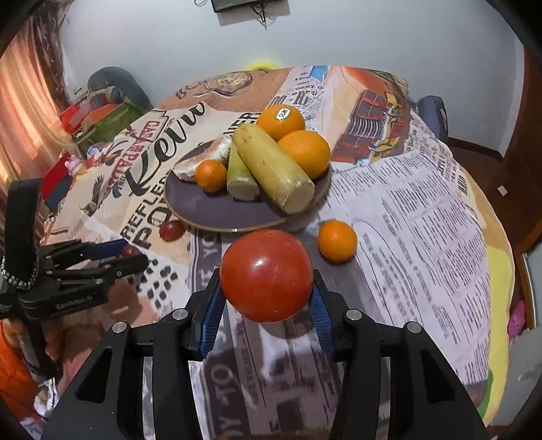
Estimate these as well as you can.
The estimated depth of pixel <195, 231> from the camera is 21.2 centimetres.
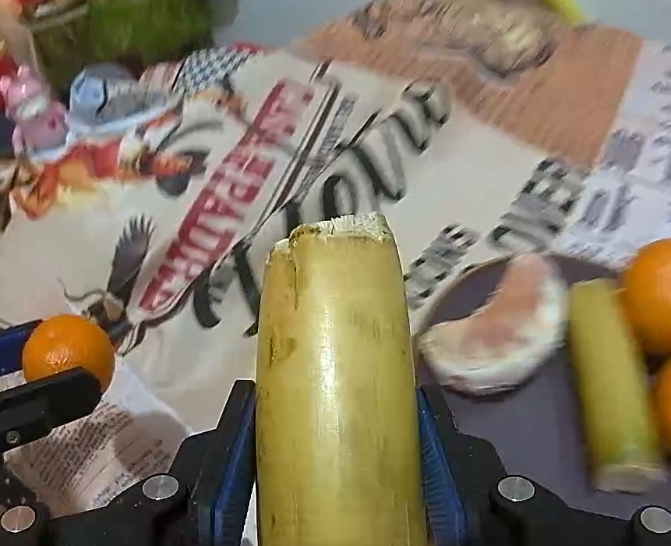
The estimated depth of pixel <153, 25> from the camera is 126.9 centimetres.
